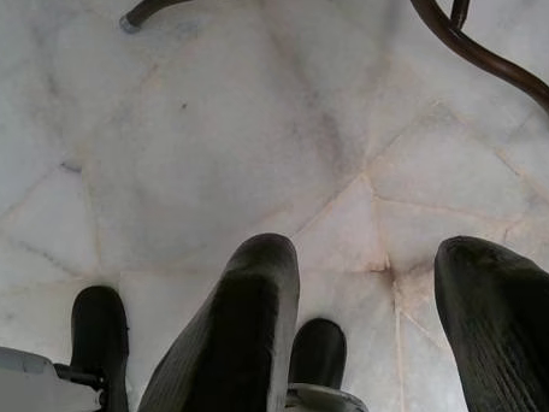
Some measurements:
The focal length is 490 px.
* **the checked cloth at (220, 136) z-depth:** not found
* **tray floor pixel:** no tray floor in this image
* **depth reading for pixel (129, 109):** 71.0 cm
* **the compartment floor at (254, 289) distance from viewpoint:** not in view
